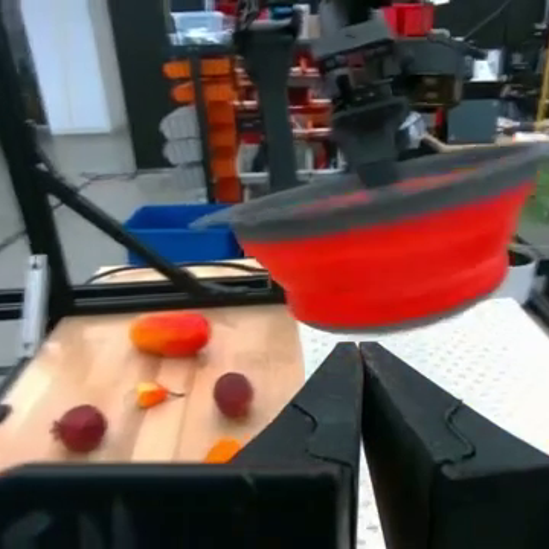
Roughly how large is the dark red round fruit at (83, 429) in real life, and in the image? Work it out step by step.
Physical span: about 4.9 cm
Endpoints: (65, 411), (99, 445)
Span in the image = sqrt((99 - 65)^2 + (445 - 411)^2) = 48 px
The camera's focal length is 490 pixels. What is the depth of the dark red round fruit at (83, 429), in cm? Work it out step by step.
Depth = focal length * physical span / span in the image = 490 * 4.9 / 48 = 50.0 cm
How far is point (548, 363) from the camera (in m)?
0.40
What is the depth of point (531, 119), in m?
2.74
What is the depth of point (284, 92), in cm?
68.6
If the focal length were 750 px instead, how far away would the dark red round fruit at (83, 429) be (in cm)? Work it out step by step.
Depth = focal length * physical span / span in the image = 750 * 4.9 / 48 = 76.6 cm
